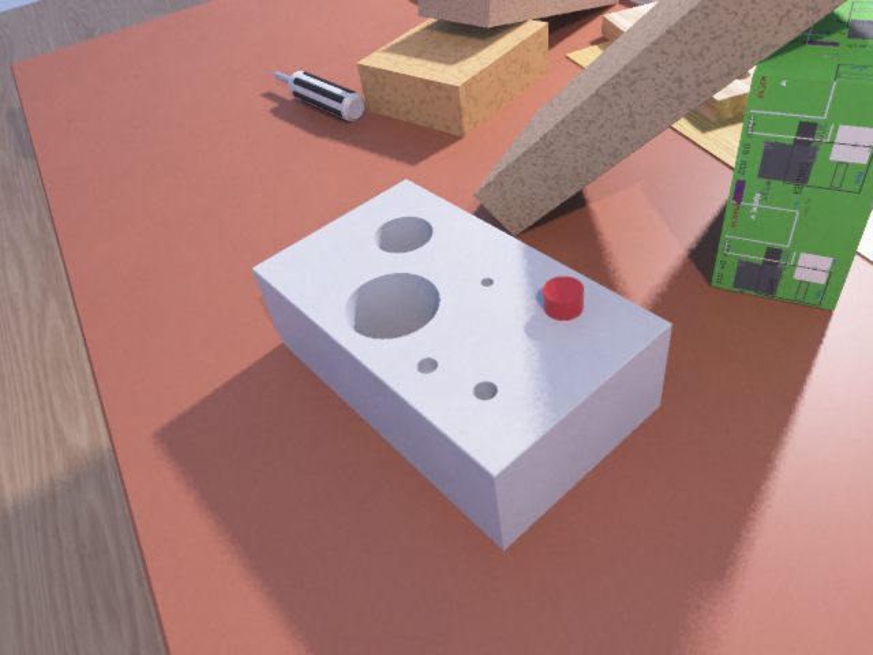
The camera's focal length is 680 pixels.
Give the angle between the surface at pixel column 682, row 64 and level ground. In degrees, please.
roughly 90 deg

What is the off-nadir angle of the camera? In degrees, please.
roughly 46 deg

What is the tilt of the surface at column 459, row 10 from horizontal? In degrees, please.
roughly 75 deg

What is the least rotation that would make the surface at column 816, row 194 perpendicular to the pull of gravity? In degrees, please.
roughly 90 deg

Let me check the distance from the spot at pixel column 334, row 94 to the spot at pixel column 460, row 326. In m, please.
roughly 0.29 meters

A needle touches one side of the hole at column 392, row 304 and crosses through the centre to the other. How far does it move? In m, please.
roughly 0.04 meters

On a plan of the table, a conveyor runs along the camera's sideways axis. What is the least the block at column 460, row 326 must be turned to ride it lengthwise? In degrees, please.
roughly 49 deg

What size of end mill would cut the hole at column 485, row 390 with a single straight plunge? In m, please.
roughly 0.01 meters

